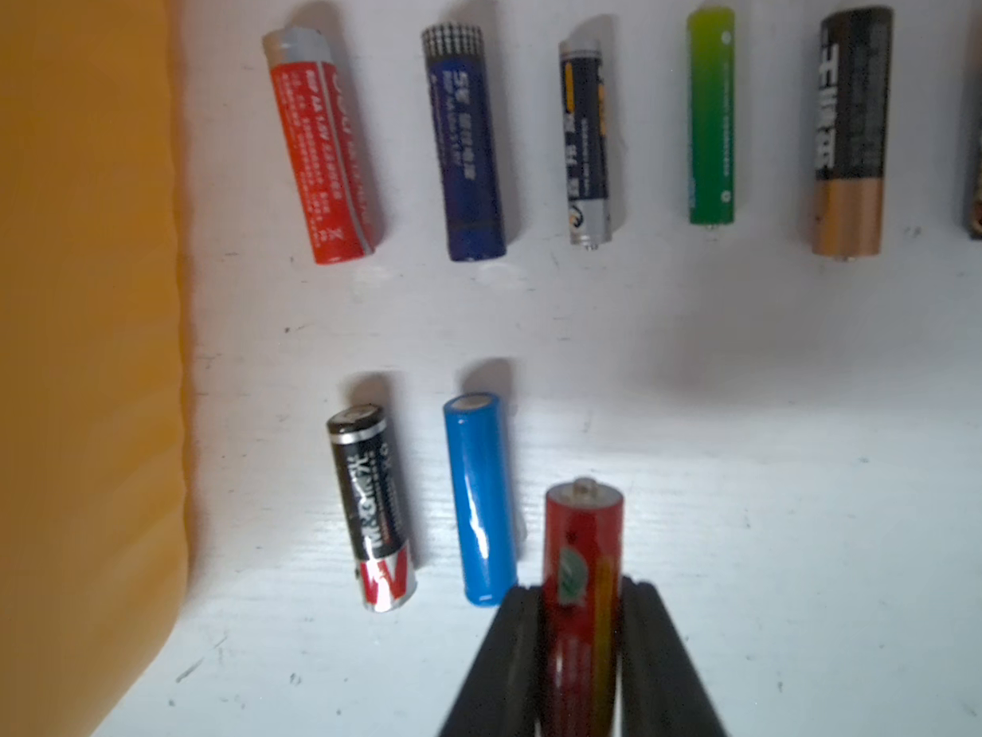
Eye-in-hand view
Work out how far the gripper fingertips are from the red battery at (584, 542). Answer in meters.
0.022 meters

